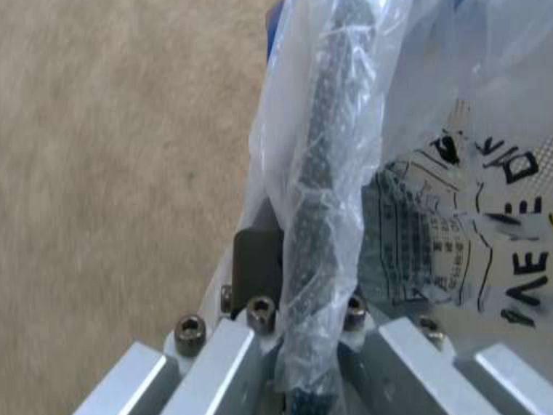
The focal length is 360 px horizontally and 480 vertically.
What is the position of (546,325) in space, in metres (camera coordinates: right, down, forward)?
(0.168, 0.055, 0.230)

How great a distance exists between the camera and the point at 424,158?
0.890 feet

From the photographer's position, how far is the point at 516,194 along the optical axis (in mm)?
232

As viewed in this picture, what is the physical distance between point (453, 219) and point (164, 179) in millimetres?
310

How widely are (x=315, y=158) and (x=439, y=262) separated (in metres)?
0.217

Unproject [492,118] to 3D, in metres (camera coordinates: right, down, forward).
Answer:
(0.133, -0.041, 0.229)

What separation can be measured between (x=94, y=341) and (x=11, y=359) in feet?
0.262

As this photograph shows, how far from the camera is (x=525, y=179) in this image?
0.745 feet

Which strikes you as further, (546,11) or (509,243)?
(509,243)

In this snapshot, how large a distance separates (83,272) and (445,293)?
35.8cm

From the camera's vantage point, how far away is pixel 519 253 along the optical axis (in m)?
0.237

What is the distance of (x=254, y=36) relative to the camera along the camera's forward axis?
49.2 centimetres

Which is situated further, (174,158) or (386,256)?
(174,158)

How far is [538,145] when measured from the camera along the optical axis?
218 millimetres

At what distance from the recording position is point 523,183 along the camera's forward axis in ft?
0.750

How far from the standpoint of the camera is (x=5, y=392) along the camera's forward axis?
32.5 centimetres

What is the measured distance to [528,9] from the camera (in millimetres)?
189

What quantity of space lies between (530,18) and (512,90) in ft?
0.108

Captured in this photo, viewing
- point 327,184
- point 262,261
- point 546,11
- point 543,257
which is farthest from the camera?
point 543,257

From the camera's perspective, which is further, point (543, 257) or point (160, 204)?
point (160, 204)

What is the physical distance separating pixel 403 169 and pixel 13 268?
0.393 m

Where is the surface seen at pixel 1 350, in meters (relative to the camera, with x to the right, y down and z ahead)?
(-0.281, 0.110, 0.332)

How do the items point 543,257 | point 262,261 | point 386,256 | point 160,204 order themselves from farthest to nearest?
point 160,204 → point 386,256 → point 543,257 → point 262,261
